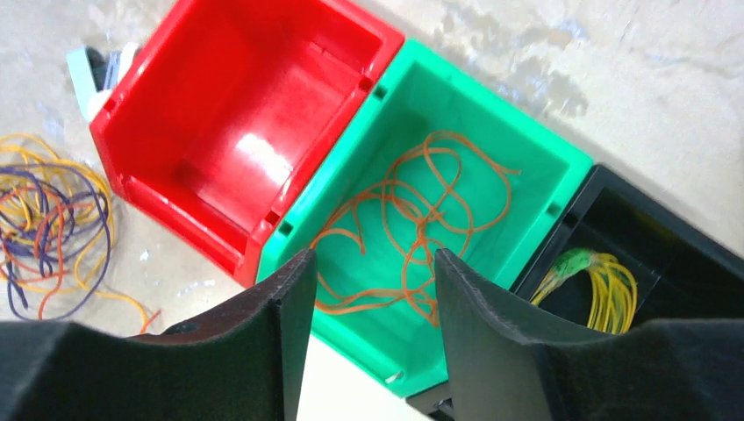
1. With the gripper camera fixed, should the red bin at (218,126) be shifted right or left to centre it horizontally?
right
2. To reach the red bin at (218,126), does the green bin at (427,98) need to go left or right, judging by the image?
left
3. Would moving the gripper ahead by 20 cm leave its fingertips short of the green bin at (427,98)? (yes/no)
no
